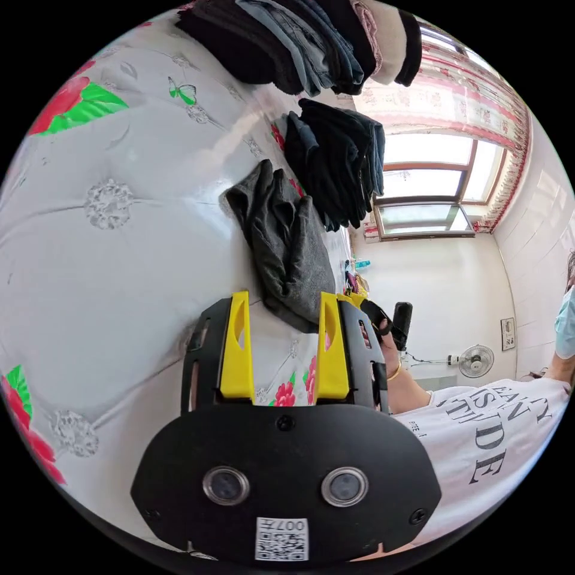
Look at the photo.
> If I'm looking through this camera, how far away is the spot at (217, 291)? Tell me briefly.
Around 152 mm.
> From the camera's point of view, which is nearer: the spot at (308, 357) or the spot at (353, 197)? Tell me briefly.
That's the spot at (308, 357).
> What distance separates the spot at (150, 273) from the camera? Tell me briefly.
About 93 mm.
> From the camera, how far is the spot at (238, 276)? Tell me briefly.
Its depth is about 181 mm.
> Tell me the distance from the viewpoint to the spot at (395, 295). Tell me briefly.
2127 mm or so.
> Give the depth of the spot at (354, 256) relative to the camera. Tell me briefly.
2517 mm, roughly.
